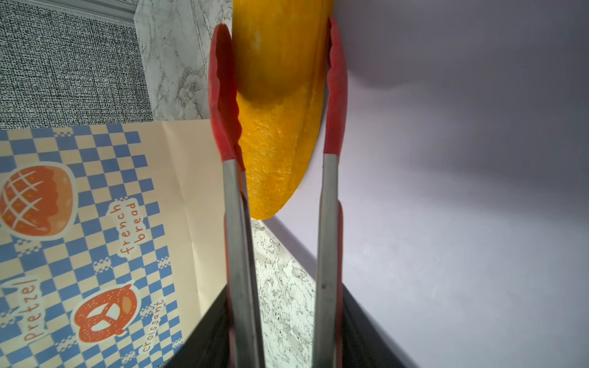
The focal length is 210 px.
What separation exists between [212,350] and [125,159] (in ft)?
0.69

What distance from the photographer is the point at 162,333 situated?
24.4 centimetres

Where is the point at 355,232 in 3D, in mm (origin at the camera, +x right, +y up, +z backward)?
(54, -41, -160)

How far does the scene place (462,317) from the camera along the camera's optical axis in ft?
0.39

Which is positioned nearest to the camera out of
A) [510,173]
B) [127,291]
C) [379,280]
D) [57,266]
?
[510,173]

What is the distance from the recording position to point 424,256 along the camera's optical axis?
0.13 metres

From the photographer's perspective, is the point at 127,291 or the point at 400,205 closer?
the point at 400,205

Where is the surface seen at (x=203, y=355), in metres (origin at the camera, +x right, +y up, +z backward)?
(-0.025, -0.050, -0.061)

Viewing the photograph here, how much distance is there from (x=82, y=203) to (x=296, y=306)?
0.23 m

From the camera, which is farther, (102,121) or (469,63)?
(102,121)

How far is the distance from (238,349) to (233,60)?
0.12 metres

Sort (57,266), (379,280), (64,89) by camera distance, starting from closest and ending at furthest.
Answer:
(379,280), (57,266), (64,89)

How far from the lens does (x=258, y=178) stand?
0.16 metres

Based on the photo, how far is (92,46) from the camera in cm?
51.4

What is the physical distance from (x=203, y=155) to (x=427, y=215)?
244 millimetres

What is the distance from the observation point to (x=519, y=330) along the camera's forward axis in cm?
10.2

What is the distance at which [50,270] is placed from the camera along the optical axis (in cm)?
17.1

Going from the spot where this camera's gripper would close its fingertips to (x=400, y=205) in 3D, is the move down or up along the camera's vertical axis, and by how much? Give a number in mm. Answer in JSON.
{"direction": "up", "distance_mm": 33}

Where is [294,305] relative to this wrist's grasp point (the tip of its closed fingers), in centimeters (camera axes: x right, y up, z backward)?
(1.1, -9.3, -15.0)

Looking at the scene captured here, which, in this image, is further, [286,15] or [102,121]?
[102,121]

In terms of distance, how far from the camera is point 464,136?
103mm

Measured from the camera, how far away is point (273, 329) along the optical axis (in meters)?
0.29

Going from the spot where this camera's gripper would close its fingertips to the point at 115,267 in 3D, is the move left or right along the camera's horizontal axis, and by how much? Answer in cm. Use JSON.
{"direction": "left", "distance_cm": 16.6}

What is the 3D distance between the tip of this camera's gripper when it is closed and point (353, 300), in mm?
31

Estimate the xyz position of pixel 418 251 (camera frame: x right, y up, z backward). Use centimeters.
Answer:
(8.3, -4.3, -12.9)

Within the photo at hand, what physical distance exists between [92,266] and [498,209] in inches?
11.88

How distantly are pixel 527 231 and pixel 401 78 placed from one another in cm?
9.1
